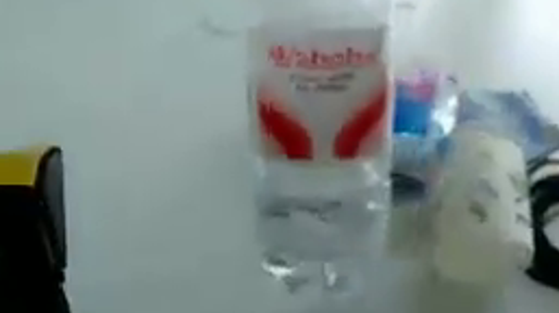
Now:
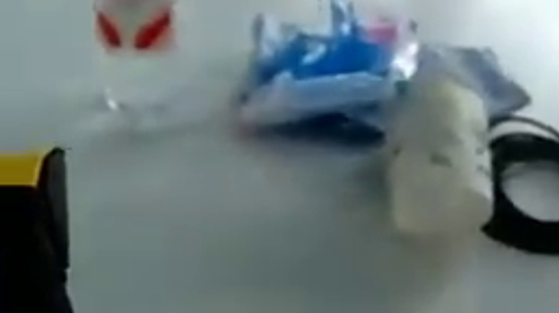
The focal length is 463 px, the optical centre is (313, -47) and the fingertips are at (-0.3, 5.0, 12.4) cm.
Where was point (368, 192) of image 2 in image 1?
[412, 246]
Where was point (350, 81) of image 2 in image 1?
[391, 138]
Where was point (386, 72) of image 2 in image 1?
[425, 129]
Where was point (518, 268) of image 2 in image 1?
[556, 307]
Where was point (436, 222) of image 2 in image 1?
[477, 272]
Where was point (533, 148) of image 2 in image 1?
out of view
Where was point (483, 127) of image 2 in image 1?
[522, 175]
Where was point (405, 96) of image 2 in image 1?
[445, 153]
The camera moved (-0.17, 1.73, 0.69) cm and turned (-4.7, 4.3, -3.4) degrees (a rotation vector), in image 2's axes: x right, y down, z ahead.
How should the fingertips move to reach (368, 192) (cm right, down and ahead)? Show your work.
Match in image 1: (412, 246)
Lens distortion: too large to triangulate
Depth ~ 25.1 cm
Right of the camera ~ 3.3 cm
Down from the camera ~ 14.4 cm
Offset = (right, down, depth) - fingertips = (3.3, 14.4, 25.1) - (-0.3, 5.0, 12.4) = (3.6, 9.4, 12.7) cm
If I closed now, would that point be between the fingertips? no
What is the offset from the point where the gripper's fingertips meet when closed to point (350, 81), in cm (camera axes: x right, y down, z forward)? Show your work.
Match in image 1: (391, 138)
Lens distortion: too large to triangulate
Depth ~ 24.8 cm
Right of the camera ~ 2.1 cm
Down from the camera ~ 7.0 cm
Offset = (right, down, depth) - fingertips = (2.1, 7.0, 24.8) - (-0.3, 5.0, 12.4) = (2.4, 2.0, 12.4) cm
If I closed now, would that point be between the fingertips? no
